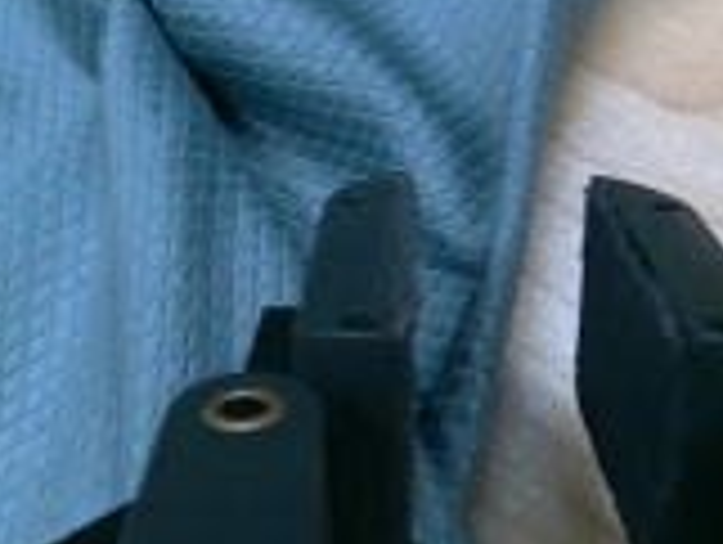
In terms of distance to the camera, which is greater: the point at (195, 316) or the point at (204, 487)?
the point at (195, 316)
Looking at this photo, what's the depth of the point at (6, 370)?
~4.8 inches
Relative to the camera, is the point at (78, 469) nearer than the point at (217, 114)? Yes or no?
yes
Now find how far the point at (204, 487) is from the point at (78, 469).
~2.0 inches
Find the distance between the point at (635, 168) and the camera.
~5.3 inches
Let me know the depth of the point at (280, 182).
~5.3 inches
